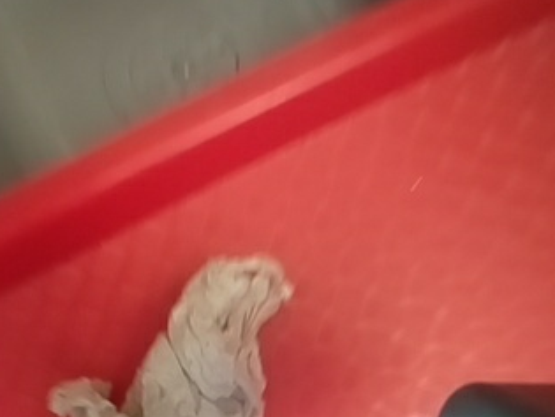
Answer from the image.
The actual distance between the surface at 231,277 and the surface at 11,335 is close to 0.059 m.
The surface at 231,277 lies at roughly 0.122 m from the camera.
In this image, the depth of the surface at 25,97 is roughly 0.185 m.
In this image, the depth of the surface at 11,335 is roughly 0.134 m.
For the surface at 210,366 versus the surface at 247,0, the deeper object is the surface at 247,0.
